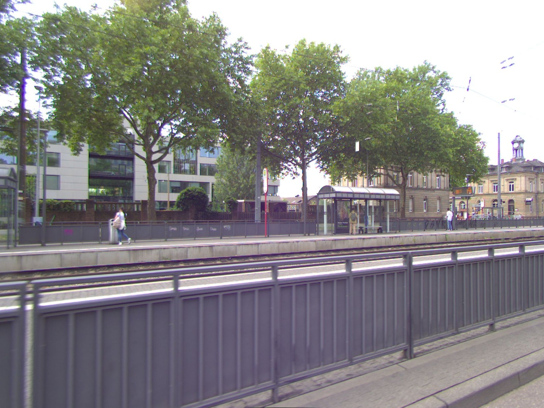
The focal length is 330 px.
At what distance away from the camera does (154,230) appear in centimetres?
1640

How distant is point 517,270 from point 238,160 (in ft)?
156

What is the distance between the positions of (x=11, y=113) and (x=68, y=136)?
3.44 metres

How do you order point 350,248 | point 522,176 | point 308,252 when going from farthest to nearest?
point 522,176 > point 350,248 > point 308,252

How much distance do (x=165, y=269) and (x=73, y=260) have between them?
3366 millimetres

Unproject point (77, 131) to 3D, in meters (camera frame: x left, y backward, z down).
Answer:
(15.28, -26.93, -5.52)

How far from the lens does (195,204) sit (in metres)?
35.8

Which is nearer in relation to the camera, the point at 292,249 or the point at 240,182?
the point at 292,249

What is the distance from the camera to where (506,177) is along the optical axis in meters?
72.8

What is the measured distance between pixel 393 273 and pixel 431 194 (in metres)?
53.8

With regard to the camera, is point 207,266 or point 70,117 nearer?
point 207,266

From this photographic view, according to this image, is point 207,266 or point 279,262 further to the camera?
point 279,262

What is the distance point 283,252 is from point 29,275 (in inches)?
334

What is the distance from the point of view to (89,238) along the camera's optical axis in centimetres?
1505

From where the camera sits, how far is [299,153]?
1276 inches

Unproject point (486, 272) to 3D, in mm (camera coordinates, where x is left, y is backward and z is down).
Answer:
(-2452, -3749, 748)

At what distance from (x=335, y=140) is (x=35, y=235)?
24640mm

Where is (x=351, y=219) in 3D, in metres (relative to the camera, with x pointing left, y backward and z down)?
(-4.99, -20.88, 0.93)

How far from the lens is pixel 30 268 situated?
10.5m

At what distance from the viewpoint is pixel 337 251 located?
1504cm

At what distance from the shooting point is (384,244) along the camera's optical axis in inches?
659

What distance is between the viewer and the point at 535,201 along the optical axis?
239ft

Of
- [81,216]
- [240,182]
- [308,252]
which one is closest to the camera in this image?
[308,252]
